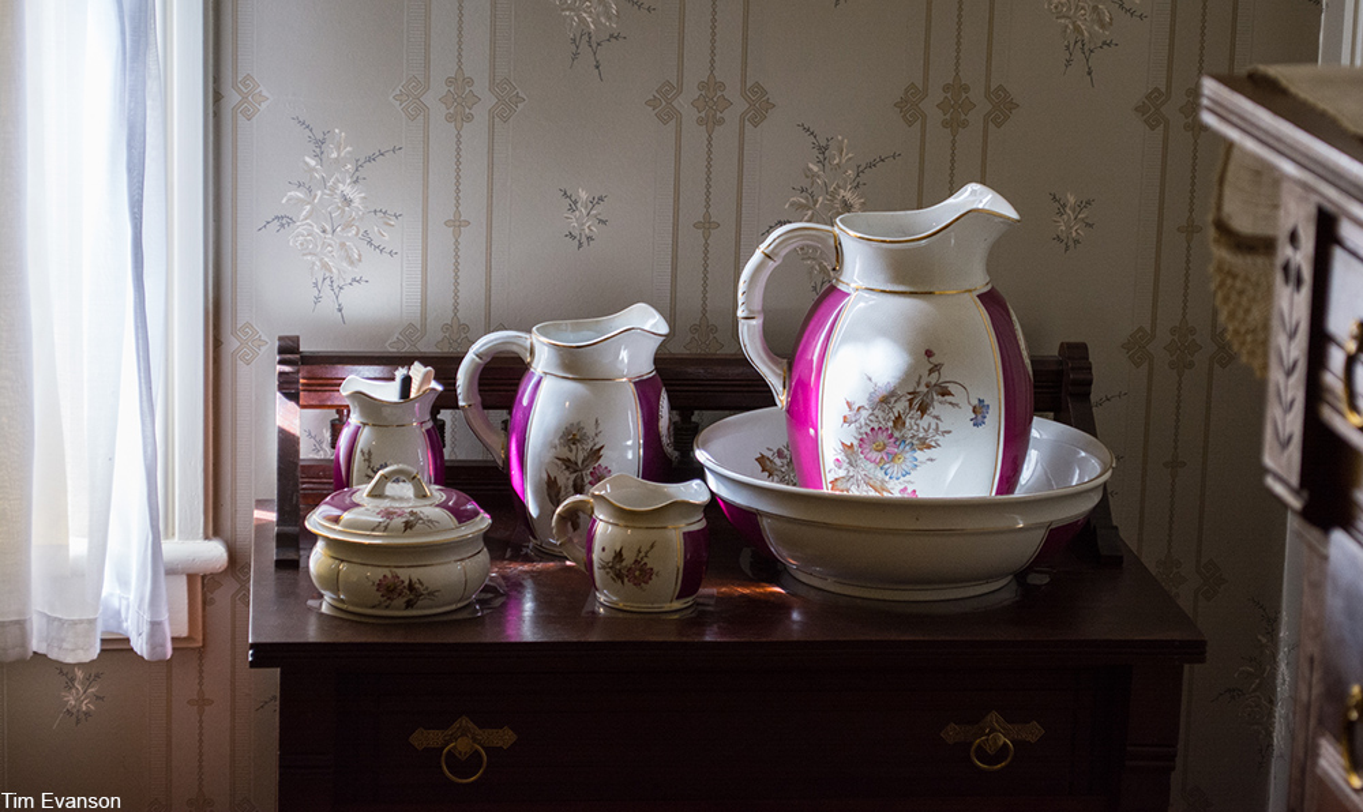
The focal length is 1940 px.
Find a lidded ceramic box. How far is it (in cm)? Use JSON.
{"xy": [398, 547], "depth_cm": 157.3}
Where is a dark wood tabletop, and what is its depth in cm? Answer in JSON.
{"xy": [733, 612], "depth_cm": 163.7}
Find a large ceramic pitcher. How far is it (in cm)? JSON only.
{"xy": [901, 353], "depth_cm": 161.6}
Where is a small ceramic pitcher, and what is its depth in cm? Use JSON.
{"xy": [575, 408], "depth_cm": 172.2}
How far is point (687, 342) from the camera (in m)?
2.007
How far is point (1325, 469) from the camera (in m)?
1.135
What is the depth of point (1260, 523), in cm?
206.4
